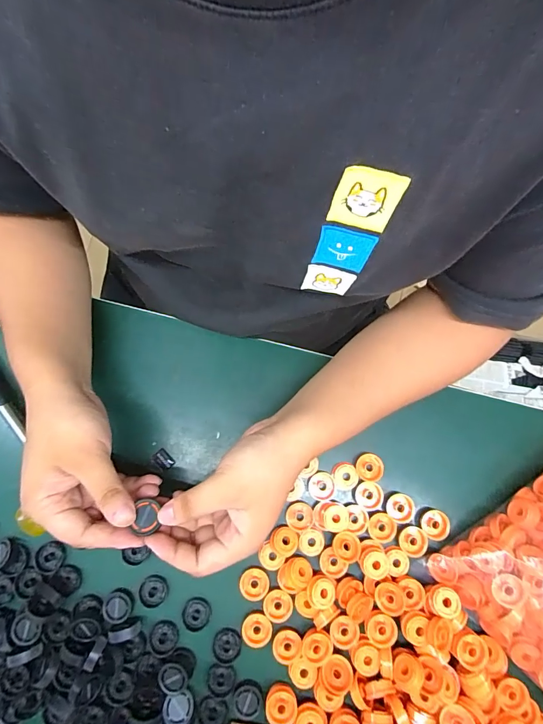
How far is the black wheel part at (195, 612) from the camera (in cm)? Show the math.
Edge pixels: (196, 597), (196, 632)
Real size ≈ 3.1 cm
Apparent size = 632 - 597 = 35 px
Focal length ≈ 380 px
Depth = focal length × real size / apparent size = 380 × 3.1 / 35 = 33.7 cm
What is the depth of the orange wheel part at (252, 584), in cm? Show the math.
Edge pixels: (254, 567), (254, 602)
Real size ≈ 3.1 cm
Apparent size = 602 - 567 = 35 px
Depth = focal length × real size / apparent size = 380 × 3.1 / 35 = 33.7 cm
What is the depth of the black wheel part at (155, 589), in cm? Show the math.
Edge pixels: (153, 575), (153, 608)
Real size ≈ 3.0 cm
Apparent size = 608 - 575 = 33 px
Depth = focal length × real size / apparent size = 380 × 3.0 / 33 = 34.5 cm
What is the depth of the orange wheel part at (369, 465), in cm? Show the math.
Edge pixels: (369, 453), (369, 481)
Real size ≈ 2.7 cm
Apparent size = 481 - 453 = 28 px
Depth = focal length × real size / apparent size = 380 × 2.7 / 28 = 36.6 cm
